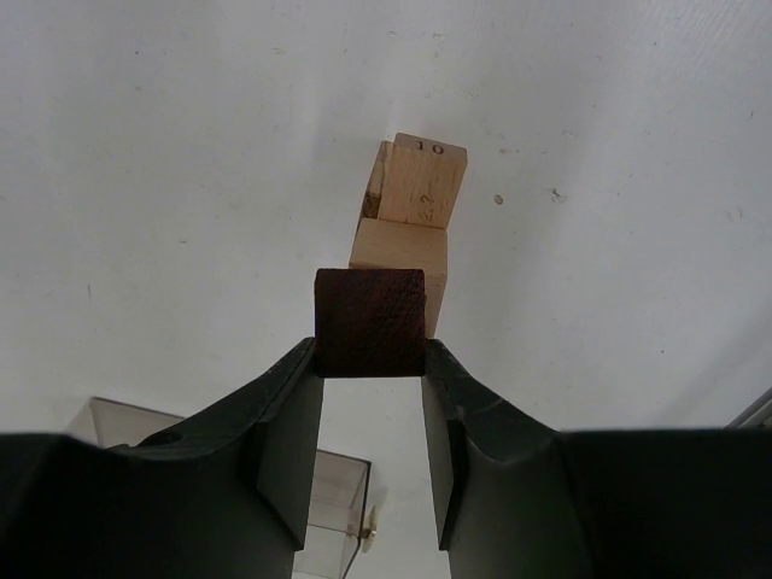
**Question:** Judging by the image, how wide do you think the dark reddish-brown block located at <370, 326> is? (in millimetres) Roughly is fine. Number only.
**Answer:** 29

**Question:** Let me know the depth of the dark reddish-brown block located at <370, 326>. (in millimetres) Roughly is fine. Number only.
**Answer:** 124

